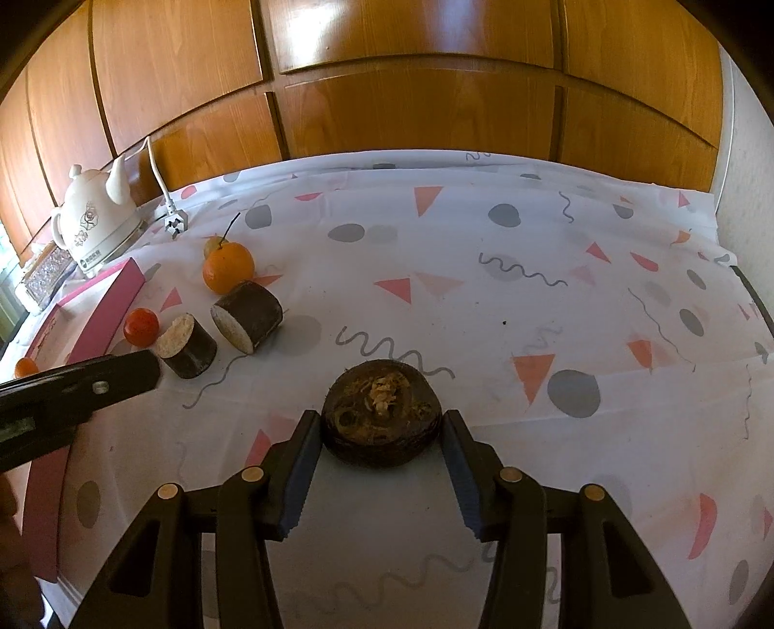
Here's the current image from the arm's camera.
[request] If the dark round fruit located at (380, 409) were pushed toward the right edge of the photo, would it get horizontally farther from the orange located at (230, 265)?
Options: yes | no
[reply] yes
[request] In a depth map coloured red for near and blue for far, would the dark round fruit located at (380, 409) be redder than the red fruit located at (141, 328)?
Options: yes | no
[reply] yes
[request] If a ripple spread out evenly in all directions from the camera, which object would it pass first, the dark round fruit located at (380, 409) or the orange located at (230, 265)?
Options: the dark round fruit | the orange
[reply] the dark round fruit
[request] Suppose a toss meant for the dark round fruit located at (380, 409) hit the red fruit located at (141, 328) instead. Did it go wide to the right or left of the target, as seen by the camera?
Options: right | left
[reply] left
